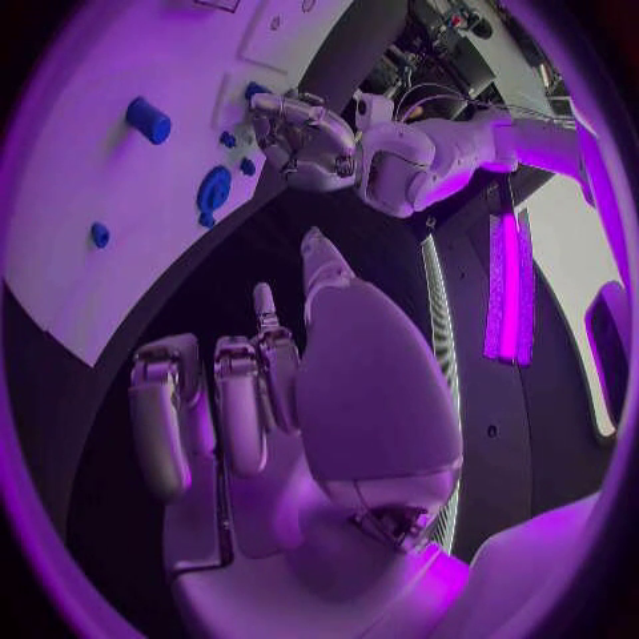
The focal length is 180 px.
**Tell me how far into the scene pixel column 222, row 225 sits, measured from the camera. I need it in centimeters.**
About 33 centimeters

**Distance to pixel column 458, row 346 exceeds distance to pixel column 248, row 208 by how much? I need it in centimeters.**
About 87 centimeters

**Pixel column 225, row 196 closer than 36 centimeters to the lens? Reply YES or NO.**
YES

